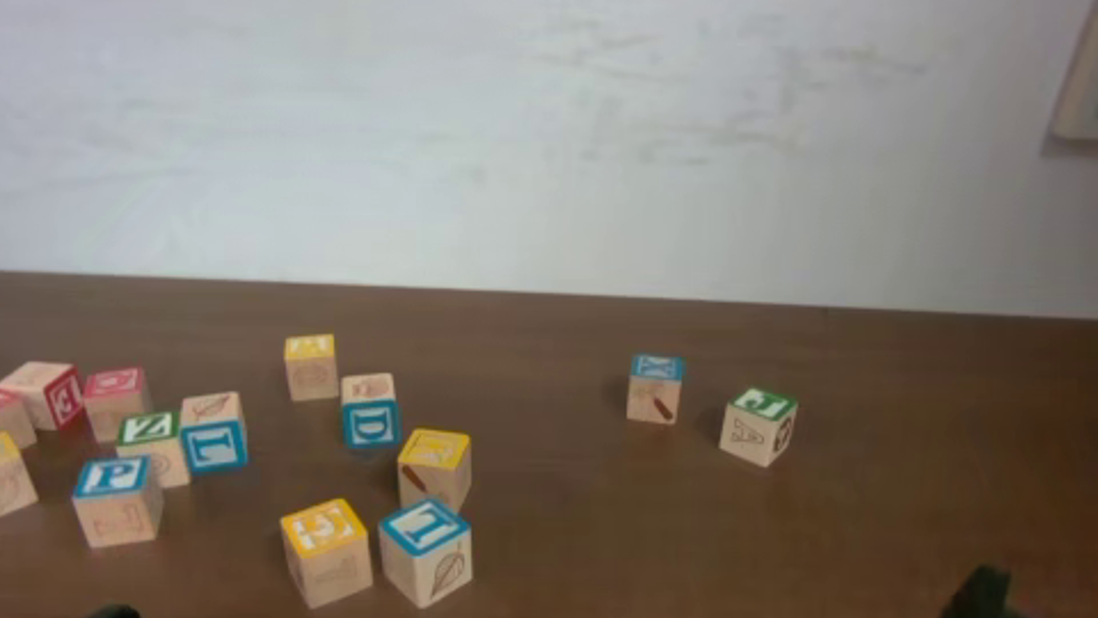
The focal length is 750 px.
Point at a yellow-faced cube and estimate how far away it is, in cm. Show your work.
Location: (325, 541)
Edges: (313, 507), (343, 596)
Span in pixels = sqrt((343 - 313)^2 + (596 - 507)^2) = 94 px
True span: about 4.2 cm
Distance = focal length * true span / span in pixels = 750 * 4.2 / 94 = 33.5 cm
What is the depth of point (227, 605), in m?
0.328
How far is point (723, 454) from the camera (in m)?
0.432
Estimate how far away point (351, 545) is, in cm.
32.0
